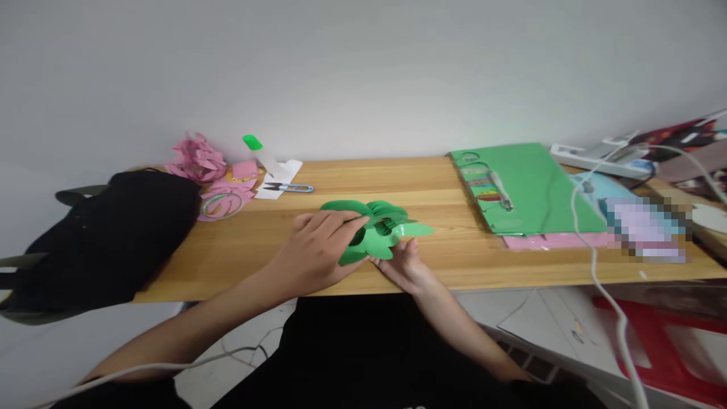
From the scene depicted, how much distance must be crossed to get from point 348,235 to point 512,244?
31.8 centimetres

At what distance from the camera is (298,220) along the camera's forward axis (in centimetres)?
19.9

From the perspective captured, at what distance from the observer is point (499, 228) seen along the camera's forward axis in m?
0.32

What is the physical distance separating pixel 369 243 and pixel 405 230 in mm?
65

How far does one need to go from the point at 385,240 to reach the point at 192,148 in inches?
17.43

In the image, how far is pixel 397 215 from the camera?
0.878ft

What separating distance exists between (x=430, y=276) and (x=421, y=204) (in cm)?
19.4

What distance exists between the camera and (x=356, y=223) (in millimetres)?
203

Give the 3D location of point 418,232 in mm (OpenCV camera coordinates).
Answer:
(90, 57, 281)

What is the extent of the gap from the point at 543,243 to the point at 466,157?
0.925 feet

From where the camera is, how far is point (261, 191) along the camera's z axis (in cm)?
40.3

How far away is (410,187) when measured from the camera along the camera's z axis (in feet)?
1.34

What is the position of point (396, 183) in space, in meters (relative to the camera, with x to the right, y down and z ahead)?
(0.082, -0.068, 0.417)

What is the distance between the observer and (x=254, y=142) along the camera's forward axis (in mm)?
324

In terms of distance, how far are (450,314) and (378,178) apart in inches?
13.50

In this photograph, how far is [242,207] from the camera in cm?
37.8

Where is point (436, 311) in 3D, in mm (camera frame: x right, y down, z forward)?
(98, 184, 235)

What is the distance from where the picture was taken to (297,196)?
0.40m
